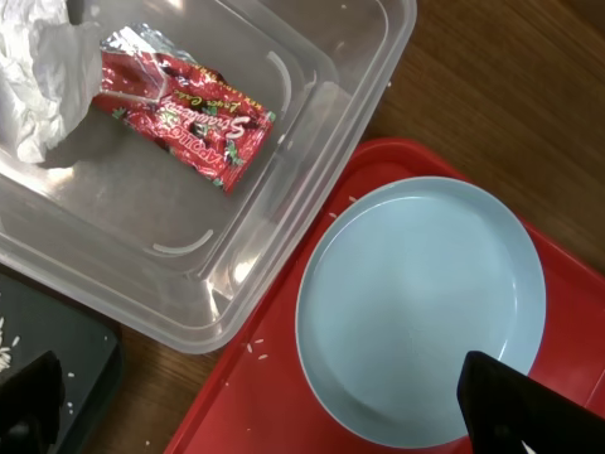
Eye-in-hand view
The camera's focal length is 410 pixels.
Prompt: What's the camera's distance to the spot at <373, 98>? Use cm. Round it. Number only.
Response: 17

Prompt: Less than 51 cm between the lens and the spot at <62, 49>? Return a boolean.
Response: True

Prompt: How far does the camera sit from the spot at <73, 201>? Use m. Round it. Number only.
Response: 0.24

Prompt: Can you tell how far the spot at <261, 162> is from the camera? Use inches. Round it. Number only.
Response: 10

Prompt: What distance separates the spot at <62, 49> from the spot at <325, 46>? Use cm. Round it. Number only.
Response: 16

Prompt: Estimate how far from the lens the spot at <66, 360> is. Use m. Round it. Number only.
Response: 0.24

